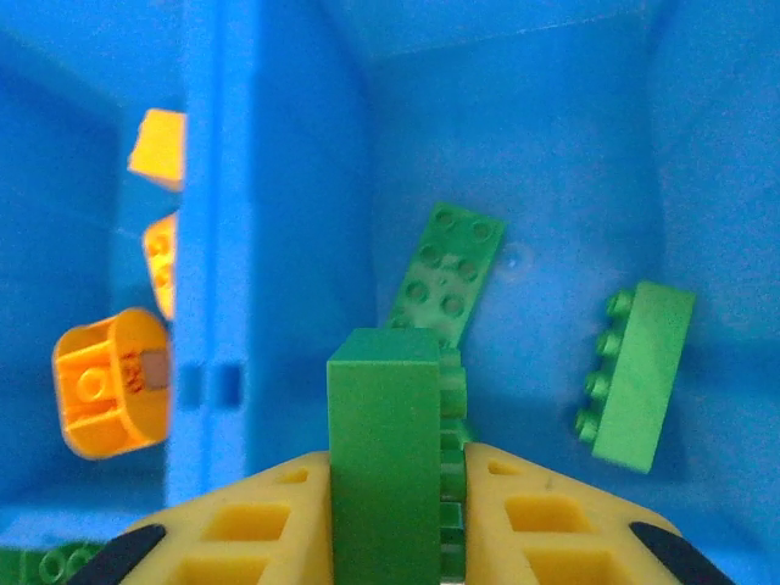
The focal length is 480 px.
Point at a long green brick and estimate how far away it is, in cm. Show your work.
Pixel: (388, 374)
Edge pixels: (330, 457), (440, 457)
Apparent size = 440 − 330 = 110 px
True size ≈ 1.9 cm
Depth = focal length × true size ÷ apparent size = 480 × 1.9 ÷ 110 = 8.3 cm
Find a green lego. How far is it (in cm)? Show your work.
Pixel: (629, 393)
Edge pixels: (609, 459), (656, 284)
Apparent size = √((656 − 609)² + (459 − 284)²) = 181 px
True size ≈ 6.3 cm
Depth = focal length × true size ÷ apparent size = 480 × 6.3 ÷ 181 = 16.7 cm
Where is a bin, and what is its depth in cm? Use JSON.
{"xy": [607, 127], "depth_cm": 20.8}
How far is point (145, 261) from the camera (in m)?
0.259
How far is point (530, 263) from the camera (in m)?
0.208
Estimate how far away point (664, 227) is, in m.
0.195
